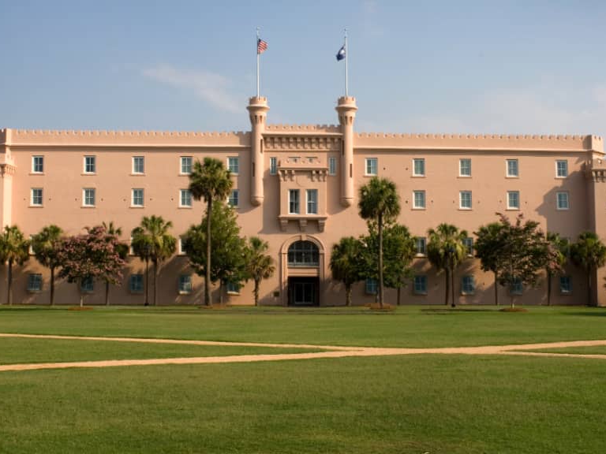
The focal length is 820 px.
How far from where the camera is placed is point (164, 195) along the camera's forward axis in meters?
66.3

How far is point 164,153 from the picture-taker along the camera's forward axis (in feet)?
219

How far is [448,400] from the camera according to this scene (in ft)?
44.1

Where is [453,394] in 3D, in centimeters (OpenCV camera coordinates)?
(257, 287, 1398)

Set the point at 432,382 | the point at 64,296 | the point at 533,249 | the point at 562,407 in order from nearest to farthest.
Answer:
the point at 562,407 < the point at 432,382 < the point at 533,249 < the point at 64,296

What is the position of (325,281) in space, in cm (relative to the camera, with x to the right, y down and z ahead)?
(180, 439, 6555)

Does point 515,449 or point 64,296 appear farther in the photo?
point 64,296

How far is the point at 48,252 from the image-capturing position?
2436 inches

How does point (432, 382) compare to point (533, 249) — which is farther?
point (533, 249)

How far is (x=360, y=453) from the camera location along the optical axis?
33.3ft

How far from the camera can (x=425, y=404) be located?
13.1 m

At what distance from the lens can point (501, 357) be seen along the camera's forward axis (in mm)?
19816

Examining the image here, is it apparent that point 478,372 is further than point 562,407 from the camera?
Yes

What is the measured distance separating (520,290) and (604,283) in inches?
257

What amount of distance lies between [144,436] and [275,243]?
5507cm

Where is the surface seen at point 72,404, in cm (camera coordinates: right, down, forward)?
(-370, 286, 1319)

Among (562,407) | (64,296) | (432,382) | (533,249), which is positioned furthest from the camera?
(64,296)

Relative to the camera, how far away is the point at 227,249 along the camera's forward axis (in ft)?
200

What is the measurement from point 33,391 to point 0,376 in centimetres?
255

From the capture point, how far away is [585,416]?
39.8 feet

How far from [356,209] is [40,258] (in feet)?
82.2

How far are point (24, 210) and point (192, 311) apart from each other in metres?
23.4

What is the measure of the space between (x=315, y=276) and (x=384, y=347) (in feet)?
141
